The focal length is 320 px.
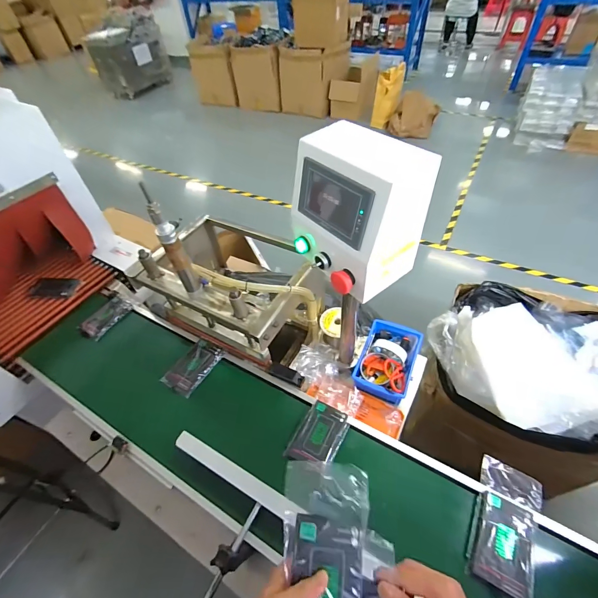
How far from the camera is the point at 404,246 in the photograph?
0.49m

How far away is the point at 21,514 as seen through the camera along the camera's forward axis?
1147mm

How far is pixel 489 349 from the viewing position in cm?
94.0

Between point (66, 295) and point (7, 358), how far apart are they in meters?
0.22

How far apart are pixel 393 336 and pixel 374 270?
0.46 m

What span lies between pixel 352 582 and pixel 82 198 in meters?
1.19

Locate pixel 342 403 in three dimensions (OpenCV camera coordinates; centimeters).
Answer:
(11.0, 26.2, 79.5)

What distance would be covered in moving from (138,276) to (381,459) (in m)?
0.70

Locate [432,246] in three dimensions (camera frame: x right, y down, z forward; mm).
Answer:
(914, -355, 2165)

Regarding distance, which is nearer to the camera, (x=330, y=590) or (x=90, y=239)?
(x=330, y=590)

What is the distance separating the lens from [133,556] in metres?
1.19

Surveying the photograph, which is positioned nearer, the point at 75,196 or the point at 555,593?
the point at 555,593

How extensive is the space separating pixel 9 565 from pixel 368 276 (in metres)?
1.57

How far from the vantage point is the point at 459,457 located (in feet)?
3.30

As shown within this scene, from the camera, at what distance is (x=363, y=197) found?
406 mm

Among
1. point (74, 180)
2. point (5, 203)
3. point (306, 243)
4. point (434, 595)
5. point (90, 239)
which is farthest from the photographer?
point (90, 239)

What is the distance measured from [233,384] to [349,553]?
515 millimetres

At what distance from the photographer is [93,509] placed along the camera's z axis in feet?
4.00

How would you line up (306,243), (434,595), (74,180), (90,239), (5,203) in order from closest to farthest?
1. (434,595)
2. (306,243)
3. (5,203)
4. (74,180)
5. (90,239)

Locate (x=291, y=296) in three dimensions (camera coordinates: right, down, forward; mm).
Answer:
(-15, -6, 693)

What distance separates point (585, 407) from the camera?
86.5 cm

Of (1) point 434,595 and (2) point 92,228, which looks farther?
(2) point 92,228

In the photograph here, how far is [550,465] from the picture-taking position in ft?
3.58
